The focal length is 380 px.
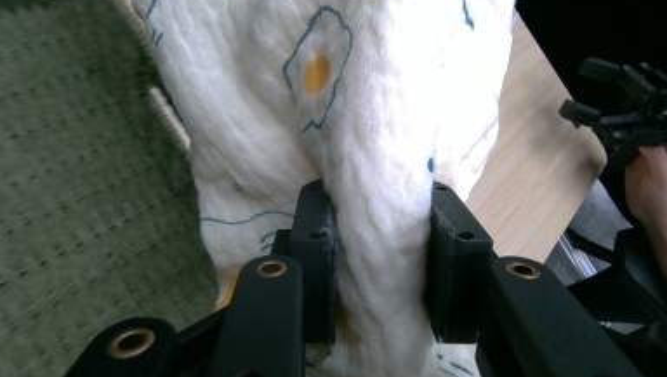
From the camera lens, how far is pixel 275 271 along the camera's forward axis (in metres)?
0.074

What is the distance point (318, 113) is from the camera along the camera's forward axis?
0.093 meters

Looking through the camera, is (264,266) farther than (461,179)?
No

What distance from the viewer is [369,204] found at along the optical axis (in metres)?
0.085

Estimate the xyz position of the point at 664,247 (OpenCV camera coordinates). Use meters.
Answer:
(0.432, 0.077, 0.481)

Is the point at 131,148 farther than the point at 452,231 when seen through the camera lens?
Yes

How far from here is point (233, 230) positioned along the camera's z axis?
0.415 ft

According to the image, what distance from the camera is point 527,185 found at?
0.459m

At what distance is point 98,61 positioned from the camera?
0.260 meters

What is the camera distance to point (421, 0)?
0.267 ft

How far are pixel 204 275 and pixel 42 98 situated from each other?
6.00 inches

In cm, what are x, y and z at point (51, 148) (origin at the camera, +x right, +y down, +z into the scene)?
(-17.6, -2.5, 23.6)

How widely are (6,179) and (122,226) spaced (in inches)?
2.62

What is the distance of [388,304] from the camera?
0.087m

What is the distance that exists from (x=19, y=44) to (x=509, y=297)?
0.310 meters

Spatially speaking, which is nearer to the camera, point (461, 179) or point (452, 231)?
point (452, 231)

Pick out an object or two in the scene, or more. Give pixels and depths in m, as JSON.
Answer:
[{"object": "cloth", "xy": [355, 134], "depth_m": 0.085}]

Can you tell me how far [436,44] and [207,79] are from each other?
6.8 cm
